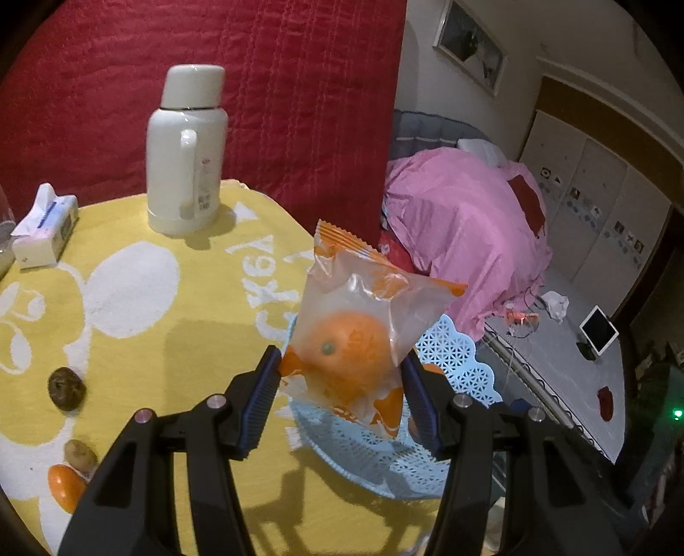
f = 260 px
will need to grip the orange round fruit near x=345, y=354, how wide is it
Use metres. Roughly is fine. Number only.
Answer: 0.04
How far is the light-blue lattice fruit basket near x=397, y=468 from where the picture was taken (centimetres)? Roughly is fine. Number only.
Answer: 17
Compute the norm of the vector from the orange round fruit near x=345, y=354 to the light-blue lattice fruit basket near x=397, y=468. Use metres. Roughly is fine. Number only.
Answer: 0.15
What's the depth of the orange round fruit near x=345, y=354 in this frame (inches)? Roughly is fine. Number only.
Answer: 4
